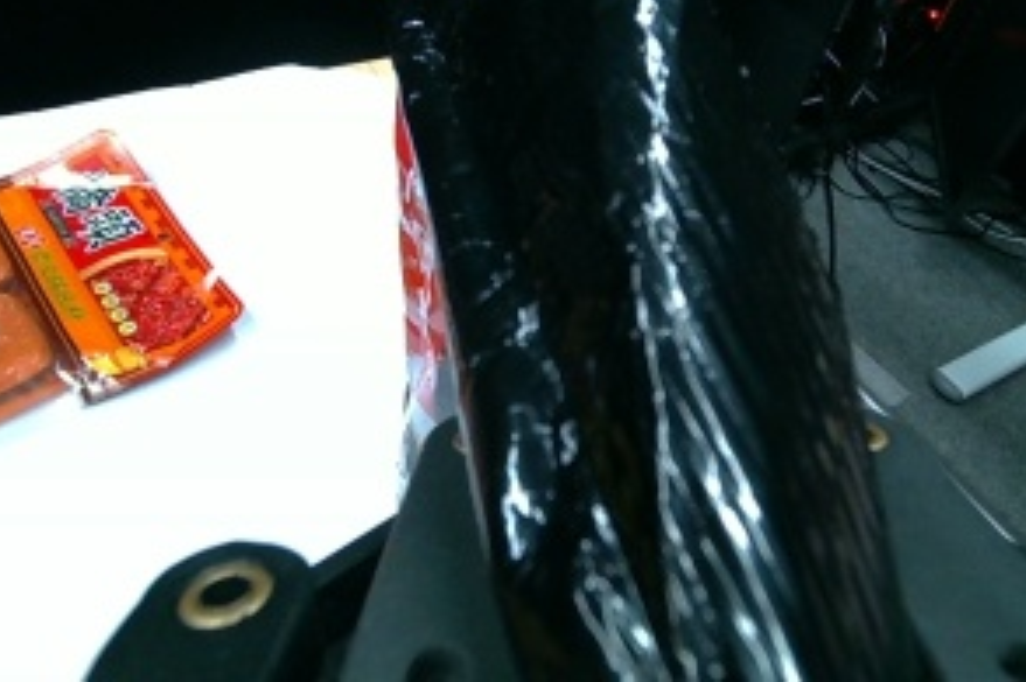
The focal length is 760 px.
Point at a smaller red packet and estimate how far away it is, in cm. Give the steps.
Position in the image: (138, 299)
Opposite edges: (41, 296), (176, 222)
Apparent span = √((176 − 41)² + (296 − 222)²) = 154 px
True span ≈ 8.3 cm
Depth = focal length × true span ÷ apparent span = 760 × 8.3 ÷ 154 = 41.0 cm
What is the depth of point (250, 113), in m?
0.56
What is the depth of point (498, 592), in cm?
5.9
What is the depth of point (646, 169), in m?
0.06
